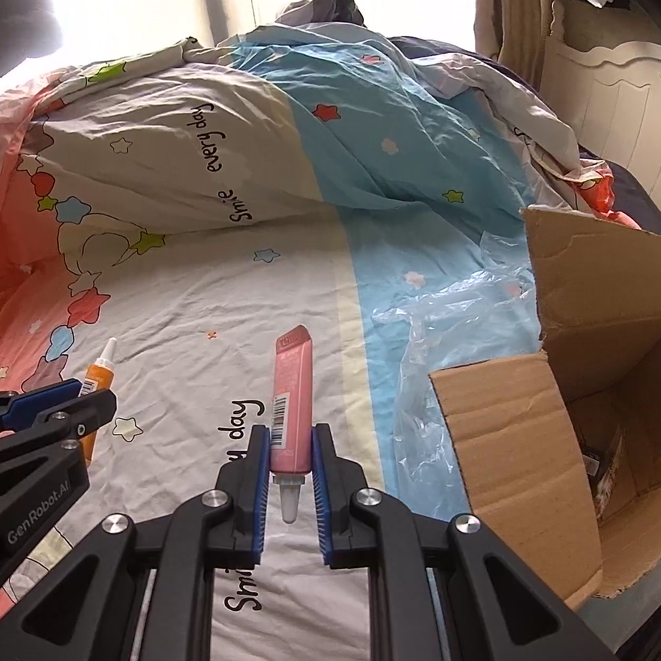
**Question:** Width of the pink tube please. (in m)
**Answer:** 0.015m.

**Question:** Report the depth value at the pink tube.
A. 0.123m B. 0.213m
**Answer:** A

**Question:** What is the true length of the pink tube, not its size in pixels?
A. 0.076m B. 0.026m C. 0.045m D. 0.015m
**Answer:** A

